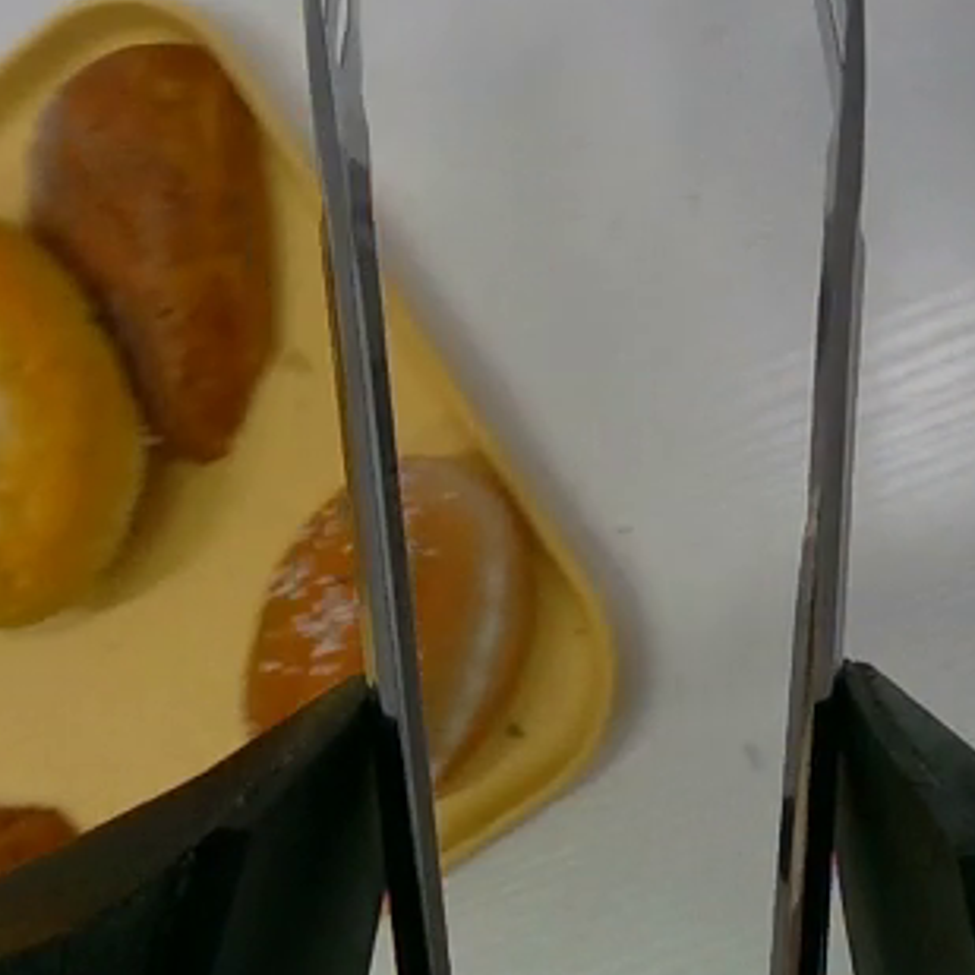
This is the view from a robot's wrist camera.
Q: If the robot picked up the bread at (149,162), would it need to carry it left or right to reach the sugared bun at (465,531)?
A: right
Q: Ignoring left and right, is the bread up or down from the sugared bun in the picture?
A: up
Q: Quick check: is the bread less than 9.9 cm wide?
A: Yes.
